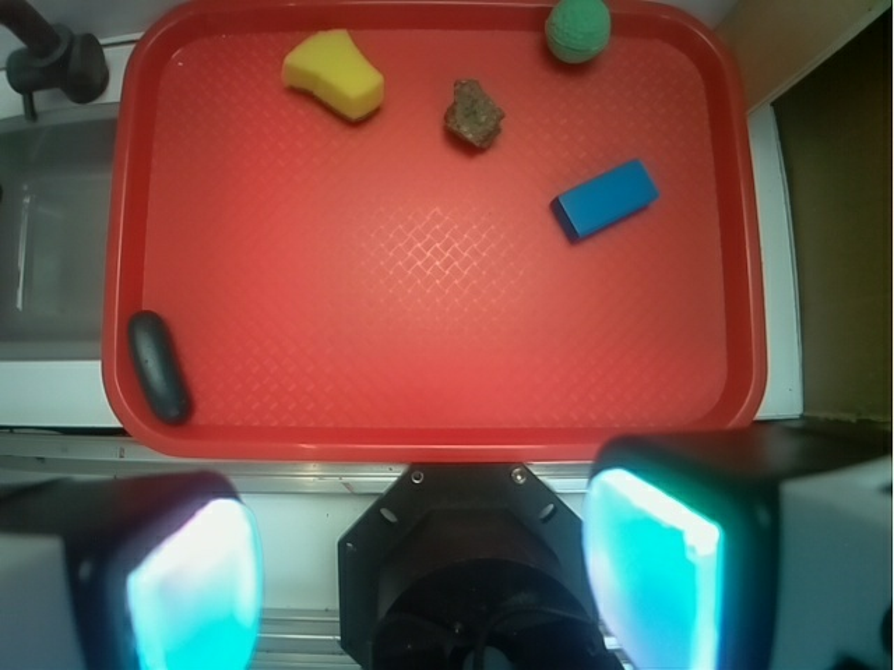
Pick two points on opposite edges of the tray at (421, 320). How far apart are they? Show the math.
Real span ≈ 40.8 cm
Edge pixels: (109, 231), (757, 231)
Span in the image = 757 - 109 = 648 px
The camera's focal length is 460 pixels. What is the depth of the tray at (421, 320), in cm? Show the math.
Depth = focal length · real span / span in the image = 460 · 40.8 / 648 = 29.0 cm
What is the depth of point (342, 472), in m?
0.281
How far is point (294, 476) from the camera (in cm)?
28.1
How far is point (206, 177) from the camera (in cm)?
28.9
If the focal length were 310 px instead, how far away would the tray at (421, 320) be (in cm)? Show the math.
Depth = focal length · real span / span in the image = 310 · 40.8 / 648 = 19.5 cm
